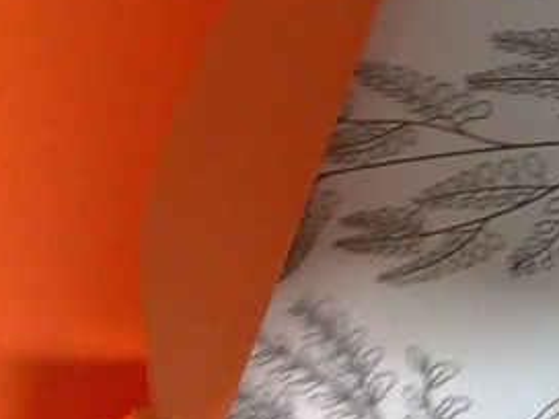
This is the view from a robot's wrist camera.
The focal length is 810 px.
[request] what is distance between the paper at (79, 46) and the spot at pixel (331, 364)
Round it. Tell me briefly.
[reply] approx 6 cm
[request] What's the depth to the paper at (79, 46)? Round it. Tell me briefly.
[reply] 11 cm from the camera.
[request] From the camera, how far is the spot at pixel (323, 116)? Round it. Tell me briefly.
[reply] 12 cm or so.
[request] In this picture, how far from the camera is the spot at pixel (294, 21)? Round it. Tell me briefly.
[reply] 11 cm or so.
